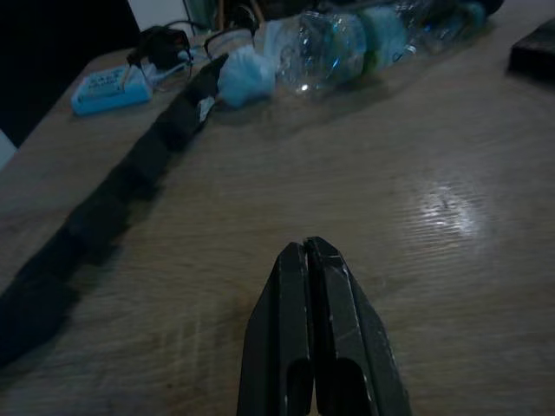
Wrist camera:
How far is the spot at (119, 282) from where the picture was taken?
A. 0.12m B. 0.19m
B. 0.19m

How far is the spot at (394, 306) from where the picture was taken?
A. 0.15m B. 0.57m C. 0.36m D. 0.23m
A. 0.15m

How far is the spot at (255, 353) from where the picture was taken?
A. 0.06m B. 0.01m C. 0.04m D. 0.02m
A. 0.06m

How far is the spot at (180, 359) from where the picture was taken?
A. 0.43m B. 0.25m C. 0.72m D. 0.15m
D. 0.15m

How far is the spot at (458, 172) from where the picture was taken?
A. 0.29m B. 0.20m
B. 0.20m

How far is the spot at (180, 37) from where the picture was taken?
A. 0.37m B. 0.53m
A. 0.37m

